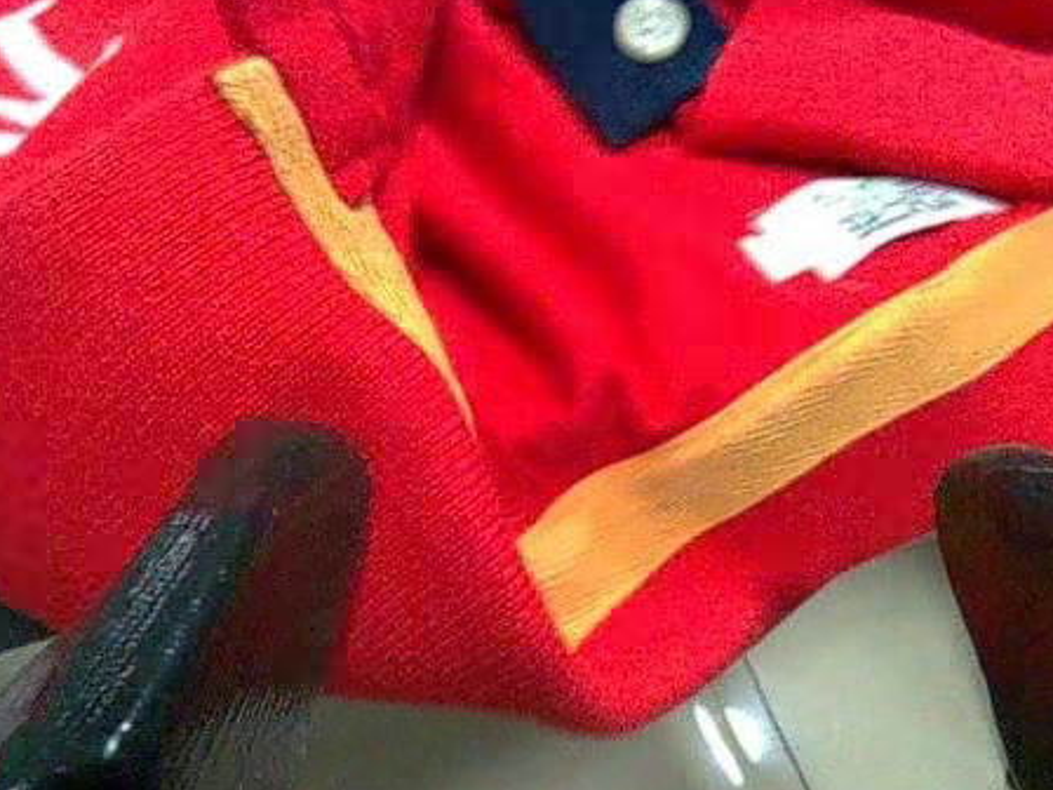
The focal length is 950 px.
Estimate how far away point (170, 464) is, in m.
0.10
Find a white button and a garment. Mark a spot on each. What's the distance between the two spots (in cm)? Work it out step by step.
White button: at (654, 19), depth ≈ 18.3 cm
Garment: at (205, 142), depth ≈ 10.5 cm
Gap across the image ≈ 7.1 cm
Depth gap = 18.3 − 10.5 = 7.8 cm
Total distance = √(gap across the image² + depth gap²) = √(7.1² + 7.8²) = 10.5 cm
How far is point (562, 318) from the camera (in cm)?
13.9
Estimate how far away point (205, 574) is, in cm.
6.7
